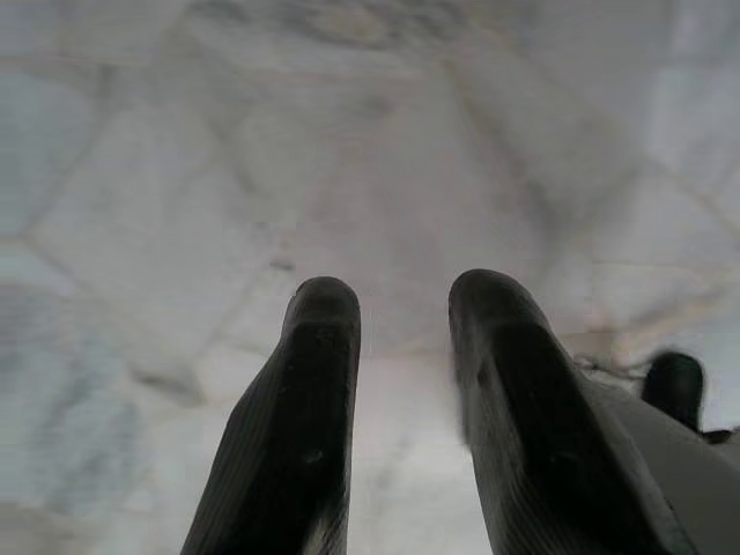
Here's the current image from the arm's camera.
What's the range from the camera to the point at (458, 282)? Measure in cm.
10.7 centimeters
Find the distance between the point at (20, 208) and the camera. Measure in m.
0.814 meters
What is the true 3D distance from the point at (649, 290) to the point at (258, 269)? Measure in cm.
53.9 centimeters
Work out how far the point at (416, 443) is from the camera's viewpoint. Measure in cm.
65.6 centimeters
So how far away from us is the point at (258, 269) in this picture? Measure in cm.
66.7 centimeters
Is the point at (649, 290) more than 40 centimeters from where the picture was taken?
yes
